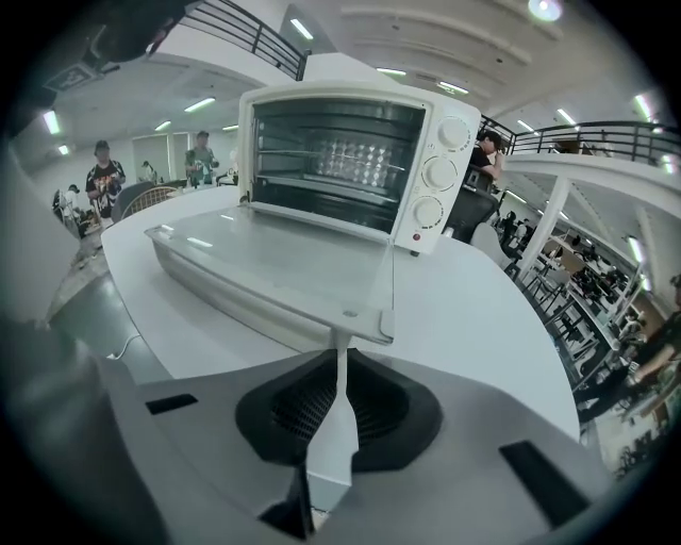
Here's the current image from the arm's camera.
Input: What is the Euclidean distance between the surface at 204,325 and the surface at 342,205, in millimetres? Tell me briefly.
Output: I get 266 mm.
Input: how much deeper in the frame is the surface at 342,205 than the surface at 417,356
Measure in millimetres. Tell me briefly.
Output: 118 mm, approximately.
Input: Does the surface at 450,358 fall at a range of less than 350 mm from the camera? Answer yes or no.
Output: Yes.
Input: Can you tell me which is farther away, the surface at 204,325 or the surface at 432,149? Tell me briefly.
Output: The surface at 432,149, it's more distant.
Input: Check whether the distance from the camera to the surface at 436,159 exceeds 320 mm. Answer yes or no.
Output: No.
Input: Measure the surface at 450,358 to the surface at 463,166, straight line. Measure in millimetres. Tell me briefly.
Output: The distance is about 259 mm.
